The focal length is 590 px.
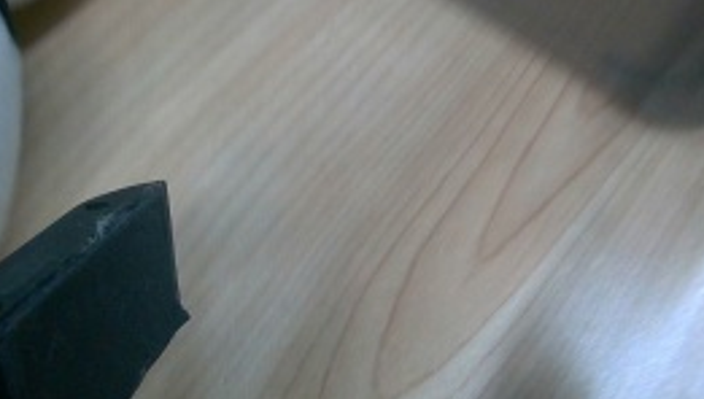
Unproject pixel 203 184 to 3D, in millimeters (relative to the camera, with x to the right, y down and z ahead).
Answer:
(-36, -4, 145)

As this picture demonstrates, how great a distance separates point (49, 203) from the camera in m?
0.14

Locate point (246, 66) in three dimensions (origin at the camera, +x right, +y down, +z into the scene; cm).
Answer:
(-2.8, -3.6, 15.9)

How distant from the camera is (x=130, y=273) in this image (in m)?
0.08

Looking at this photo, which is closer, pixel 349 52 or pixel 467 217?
pixel 467 217

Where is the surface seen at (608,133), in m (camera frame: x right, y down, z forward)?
(0.066, -0.017, 0.146)

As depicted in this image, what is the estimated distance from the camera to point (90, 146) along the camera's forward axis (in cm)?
15.0

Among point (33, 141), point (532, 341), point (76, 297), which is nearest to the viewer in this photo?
point (76, 297)

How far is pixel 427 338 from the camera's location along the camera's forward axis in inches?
5.03

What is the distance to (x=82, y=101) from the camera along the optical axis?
0.16m

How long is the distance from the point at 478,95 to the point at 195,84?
7.5 cm

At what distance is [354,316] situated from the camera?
0.428 ft

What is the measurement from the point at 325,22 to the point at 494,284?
0.09 m

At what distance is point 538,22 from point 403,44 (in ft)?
0.13

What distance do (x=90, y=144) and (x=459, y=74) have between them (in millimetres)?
97

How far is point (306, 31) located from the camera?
0.16 m

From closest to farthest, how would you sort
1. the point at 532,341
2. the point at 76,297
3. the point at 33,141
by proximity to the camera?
1. the point at 76,297
2. the point at 532,341
3. the point at 33,141

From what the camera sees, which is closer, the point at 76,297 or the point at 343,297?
the point at 76,297

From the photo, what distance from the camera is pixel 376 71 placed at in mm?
157

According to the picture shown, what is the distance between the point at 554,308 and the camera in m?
0.13

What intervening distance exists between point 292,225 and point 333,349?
31 millimetres

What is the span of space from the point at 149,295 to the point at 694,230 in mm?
122
